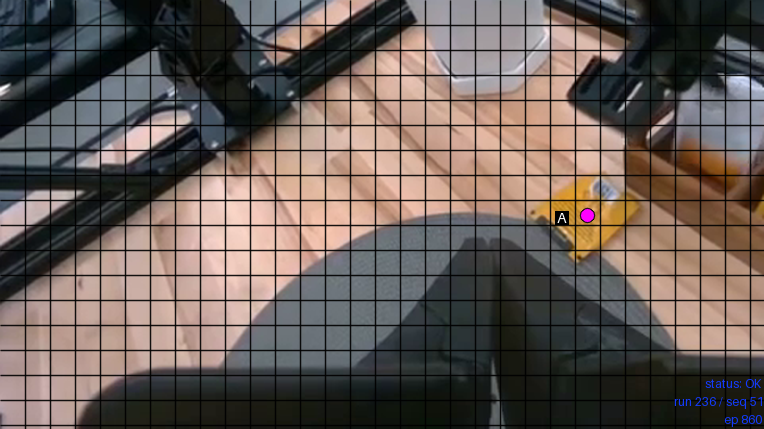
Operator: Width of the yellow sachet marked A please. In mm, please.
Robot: 61
